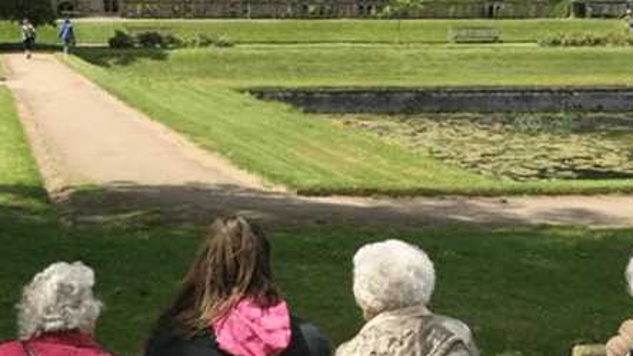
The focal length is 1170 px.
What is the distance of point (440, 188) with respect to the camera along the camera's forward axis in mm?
15999

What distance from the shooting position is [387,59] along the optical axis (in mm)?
47842

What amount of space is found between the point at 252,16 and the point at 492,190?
178 feet

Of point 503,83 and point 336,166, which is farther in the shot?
point 503,83

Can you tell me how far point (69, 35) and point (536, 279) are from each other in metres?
40.7

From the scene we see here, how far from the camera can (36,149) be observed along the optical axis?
760 inches

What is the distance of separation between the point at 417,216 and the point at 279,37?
45109mm

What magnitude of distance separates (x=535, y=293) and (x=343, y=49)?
40.2 metres

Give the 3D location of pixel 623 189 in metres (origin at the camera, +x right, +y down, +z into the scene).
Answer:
(4.24, 0.17, 16.65)

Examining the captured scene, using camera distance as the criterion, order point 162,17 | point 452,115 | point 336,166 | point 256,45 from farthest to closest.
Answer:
1. point 162,17
2. point 256,45
3. point 452,115
4. point 336,166

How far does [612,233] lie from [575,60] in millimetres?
37499

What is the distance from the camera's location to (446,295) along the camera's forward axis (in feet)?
30.6

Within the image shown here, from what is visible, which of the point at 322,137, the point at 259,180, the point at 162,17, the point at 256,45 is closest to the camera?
the point at 259,180

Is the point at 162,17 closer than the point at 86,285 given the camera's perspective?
No

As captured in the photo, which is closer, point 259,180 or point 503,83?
point 259,180

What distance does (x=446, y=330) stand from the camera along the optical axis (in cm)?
409

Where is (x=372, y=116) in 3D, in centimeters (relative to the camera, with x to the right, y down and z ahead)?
(168, -187, 3610)

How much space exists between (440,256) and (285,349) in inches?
284

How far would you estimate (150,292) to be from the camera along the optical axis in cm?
895

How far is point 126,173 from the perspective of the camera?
16.5 m

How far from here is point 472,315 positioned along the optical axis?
8704 mm

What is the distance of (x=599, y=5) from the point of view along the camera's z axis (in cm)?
7535

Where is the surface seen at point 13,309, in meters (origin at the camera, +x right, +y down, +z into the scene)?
(-2.19, 0.95, 8.28)
